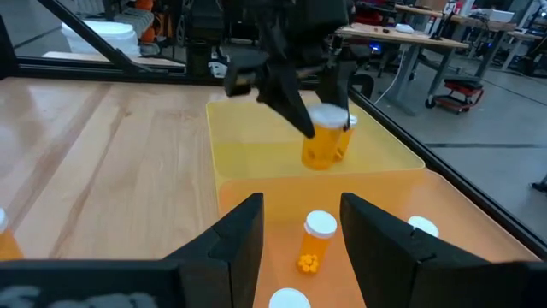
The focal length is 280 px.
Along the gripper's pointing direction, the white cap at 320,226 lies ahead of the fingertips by 0.101 m.
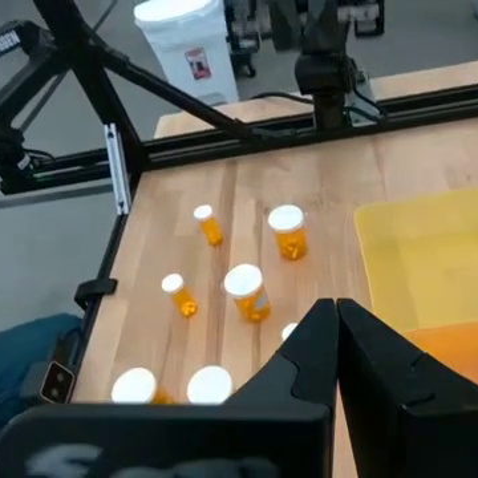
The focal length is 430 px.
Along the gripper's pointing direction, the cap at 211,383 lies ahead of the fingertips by 0.250 m.
